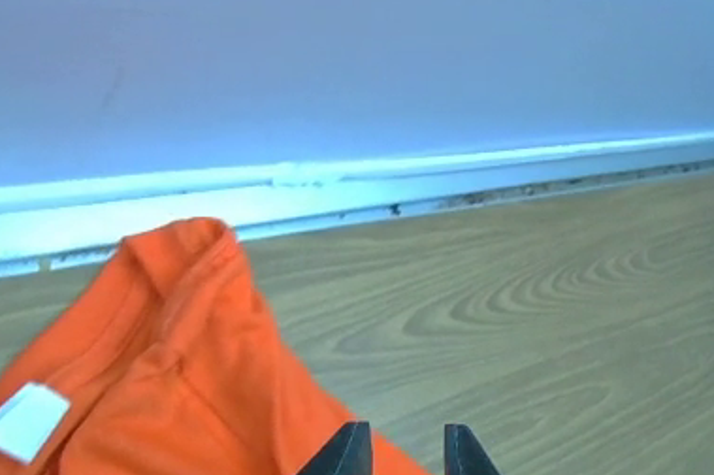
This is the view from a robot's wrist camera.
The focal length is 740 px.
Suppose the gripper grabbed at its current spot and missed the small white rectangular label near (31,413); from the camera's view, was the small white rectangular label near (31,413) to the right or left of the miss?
Left
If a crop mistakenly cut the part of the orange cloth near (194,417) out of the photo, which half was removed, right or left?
Left
